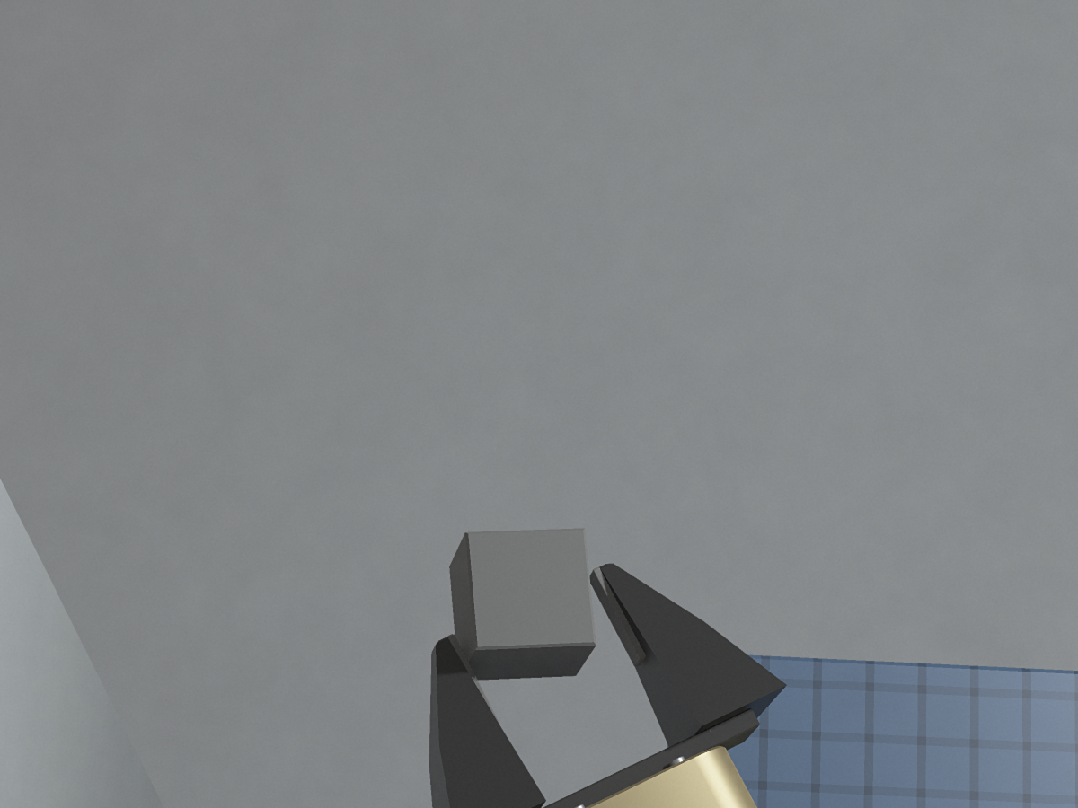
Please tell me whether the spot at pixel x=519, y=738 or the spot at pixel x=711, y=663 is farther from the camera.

The spot at pixel x=519, y=738 is the more distant one.

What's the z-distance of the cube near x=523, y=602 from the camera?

Roughly 0.95 metres from the viewpoint.

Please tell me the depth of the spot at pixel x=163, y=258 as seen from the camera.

It's roughly 2.22 metres from the lens.

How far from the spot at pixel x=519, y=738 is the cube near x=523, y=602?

Somewhere around 1.19 metres.

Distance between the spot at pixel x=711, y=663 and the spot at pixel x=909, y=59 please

Roughly 1.38 metres in a straight line.

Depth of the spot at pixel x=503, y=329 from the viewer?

Approximately 2.21 metres.

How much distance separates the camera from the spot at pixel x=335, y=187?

The camera is 2.24 metres from the spot at pixel x=335, y=187.

